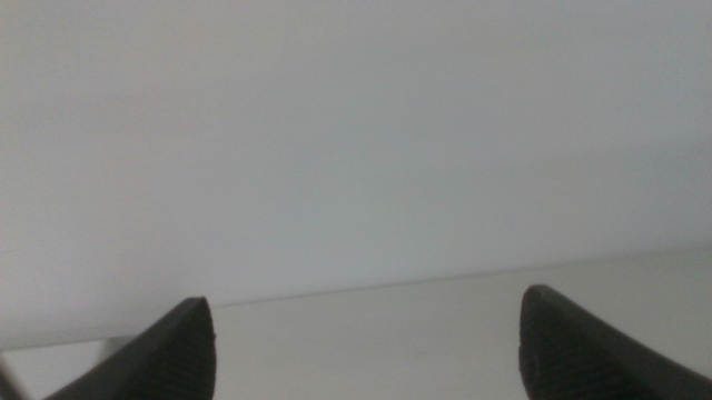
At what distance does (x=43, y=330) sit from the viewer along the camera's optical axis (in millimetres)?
683

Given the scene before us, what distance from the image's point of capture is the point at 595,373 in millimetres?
85

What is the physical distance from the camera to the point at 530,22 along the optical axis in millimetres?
549

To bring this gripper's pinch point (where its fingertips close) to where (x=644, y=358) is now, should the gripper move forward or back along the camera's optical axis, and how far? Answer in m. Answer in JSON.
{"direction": "back", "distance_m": 0.036}

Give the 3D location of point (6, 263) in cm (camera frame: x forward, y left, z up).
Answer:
(63.1, 44.4, -7.7)

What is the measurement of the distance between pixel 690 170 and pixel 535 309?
26.10 inches

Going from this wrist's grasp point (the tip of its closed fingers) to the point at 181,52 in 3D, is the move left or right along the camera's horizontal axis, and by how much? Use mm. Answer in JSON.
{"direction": "left", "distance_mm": 193}

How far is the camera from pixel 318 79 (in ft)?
1.83

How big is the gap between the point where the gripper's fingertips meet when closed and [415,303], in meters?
0.55

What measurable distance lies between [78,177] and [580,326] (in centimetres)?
61.8

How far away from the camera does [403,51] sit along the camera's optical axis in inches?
21.69

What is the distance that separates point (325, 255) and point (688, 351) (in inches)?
16.86

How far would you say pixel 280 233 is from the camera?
0.64 metres

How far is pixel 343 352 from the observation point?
0.60m

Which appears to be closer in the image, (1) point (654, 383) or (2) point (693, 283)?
(1) point (654, 383)

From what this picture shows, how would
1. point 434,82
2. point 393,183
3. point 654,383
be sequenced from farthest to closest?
1. point 393,183
2. point 434,82
3. point 654,383

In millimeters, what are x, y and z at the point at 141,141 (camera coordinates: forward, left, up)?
(573, 249, 69)

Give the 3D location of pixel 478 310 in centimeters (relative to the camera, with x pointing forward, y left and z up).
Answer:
(63.6, -14.8, -13.6)

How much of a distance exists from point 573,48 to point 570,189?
177mm

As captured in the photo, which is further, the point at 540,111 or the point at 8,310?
the point at 8,310

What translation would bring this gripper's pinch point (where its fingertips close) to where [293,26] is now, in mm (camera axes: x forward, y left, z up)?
(410, 75, 214)

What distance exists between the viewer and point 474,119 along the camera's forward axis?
1.955 ft

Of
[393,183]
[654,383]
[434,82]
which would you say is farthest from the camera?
[393,183]

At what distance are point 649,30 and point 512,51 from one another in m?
0.15

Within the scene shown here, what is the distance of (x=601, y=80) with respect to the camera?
586mm

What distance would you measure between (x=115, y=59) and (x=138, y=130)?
0.08 m
